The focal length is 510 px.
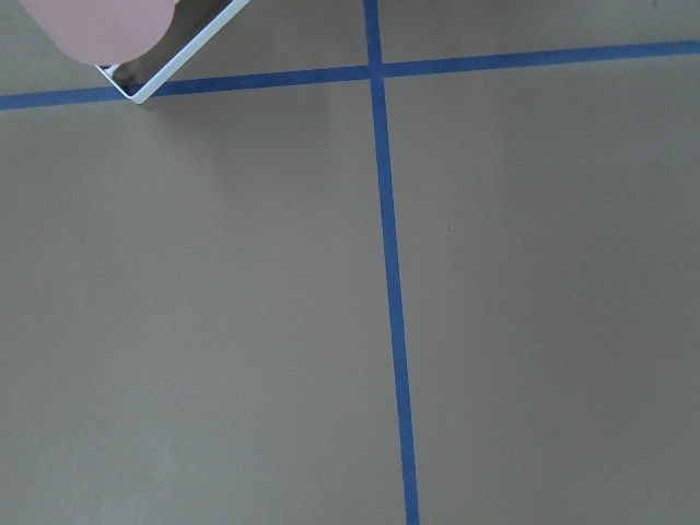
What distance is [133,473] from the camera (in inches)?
14.75

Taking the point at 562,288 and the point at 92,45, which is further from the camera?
the point at 562,288

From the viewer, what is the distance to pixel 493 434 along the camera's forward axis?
0.378 m

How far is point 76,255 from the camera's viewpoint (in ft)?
1.194

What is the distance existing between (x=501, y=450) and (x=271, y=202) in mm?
249

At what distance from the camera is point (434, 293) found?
1.216 feet

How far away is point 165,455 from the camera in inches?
14.73

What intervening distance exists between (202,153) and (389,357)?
7.82 inches

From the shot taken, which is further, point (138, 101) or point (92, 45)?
point (138, 101)

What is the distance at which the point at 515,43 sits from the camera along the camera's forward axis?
0.361m

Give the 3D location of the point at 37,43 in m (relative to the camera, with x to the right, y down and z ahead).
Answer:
(-0.219, -0.156, 0.354)

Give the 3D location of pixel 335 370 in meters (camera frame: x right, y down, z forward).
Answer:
(-0.011, 0.077, 0.373)

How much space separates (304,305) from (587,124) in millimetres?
242

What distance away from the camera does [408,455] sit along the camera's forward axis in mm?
378

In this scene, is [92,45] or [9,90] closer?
[92,45]

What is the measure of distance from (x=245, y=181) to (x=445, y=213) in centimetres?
14.5

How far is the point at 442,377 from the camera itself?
1.229 ft

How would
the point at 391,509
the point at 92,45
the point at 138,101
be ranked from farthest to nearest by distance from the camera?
the point at 391,509
the point at 138,101
the point at 92,45

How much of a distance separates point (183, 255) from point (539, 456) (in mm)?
302

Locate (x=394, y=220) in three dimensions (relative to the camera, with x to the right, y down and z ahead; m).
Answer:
(0.032, -0.033, 0.367)

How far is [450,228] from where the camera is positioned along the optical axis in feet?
1.207

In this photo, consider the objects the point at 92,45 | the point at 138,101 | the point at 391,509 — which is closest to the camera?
the point at 92,45

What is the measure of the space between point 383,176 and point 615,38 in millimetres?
192
